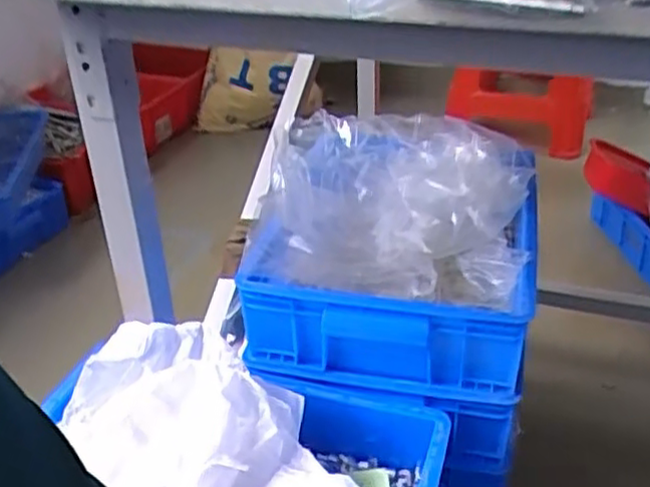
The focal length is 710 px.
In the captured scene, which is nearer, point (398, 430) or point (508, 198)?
point (398, 430)

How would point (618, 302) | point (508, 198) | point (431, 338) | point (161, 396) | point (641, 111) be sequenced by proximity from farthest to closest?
point (641, 111), point (618, 302), point (508, 198), point (431, 338), point (161, 396)

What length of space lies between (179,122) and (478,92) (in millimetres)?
831

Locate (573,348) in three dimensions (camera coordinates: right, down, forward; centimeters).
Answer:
(41.0, 17.3, 116.6)

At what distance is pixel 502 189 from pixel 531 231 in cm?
10.4

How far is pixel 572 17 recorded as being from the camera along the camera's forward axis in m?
0.354

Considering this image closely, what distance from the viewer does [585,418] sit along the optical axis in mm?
1145

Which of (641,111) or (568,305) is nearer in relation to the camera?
(568,305)

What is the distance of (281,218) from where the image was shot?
0.773m

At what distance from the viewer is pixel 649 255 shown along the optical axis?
143.5cm

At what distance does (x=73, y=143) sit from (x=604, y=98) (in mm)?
1616

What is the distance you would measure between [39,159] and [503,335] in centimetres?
115.1

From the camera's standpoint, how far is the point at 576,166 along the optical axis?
6.041 ft

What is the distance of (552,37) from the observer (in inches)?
14.55

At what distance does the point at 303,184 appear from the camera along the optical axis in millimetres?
847

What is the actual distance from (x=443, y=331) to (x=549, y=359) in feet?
1.823

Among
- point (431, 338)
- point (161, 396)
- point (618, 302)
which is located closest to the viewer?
point (161, 396)

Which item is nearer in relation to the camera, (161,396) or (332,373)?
(161,396)

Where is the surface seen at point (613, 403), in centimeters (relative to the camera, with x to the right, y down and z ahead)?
(47.2, 26.2, 115.7)

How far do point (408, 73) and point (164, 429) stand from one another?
171.5 cm

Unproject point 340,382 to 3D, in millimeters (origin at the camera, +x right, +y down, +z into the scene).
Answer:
(16, 146, 742)

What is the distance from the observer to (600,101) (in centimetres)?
224.9

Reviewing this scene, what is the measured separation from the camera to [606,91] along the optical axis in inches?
87.13
